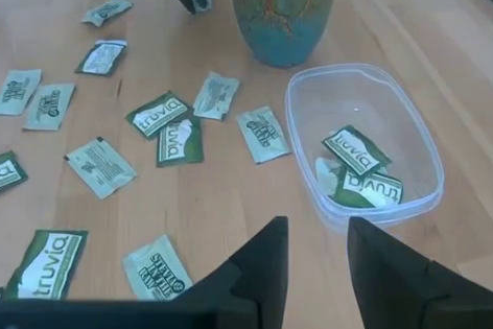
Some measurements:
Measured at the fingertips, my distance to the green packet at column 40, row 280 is 22 cm.
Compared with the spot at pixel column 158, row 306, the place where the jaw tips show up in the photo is higher.
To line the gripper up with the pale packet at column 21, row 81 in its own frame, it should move 28 cm left and 3 cm up.
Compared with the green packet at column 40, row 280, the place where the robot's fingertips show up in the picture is higher.
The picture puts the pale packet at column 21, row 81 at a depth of 34 cm.
